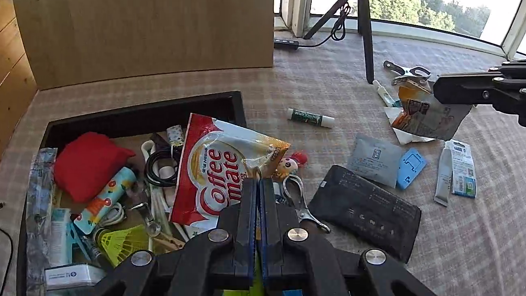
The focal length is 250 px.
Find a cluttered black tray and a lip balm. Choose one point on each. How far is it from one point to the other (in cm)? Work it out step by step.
Cluttered black tray: pixel (137, 120), depth: about 32.3 cm
Lip balm: pixel (318, 120), depth: about 34.9 cm
Difference in the image plane: about 25.6 cm
Depth difference = 34.9 - 32.3 = 2.6 cm
Straight-line distance = sqrt(difference in the image plane^2 + depth difference^2) = sqrt(25.6^2 + 2.6^2) = 25.7 cm
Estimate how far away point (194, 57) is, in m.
0.420
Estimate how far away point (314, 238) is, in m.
0.073
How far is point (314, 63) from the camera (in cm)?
45.6
